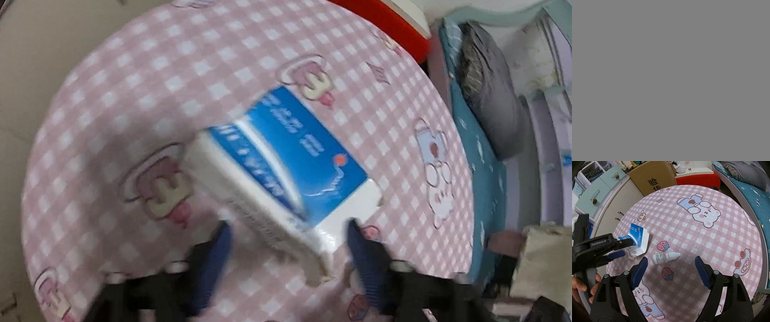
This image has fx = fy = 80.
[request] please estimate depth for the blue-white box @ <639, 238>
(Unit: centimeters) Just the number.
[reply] 19.4
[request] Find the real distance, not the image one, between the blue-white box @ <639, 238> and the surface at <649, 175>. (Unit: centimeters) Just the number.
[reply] 82.4
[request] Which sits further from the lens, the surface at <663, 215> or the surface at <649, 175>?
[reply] surface at <649, 175>
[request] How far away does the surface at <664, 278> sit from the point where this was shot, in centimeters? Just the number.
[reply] 15.0
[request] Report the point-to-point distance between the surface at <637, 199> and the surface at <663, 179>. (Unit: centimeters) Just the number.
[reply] 39.5
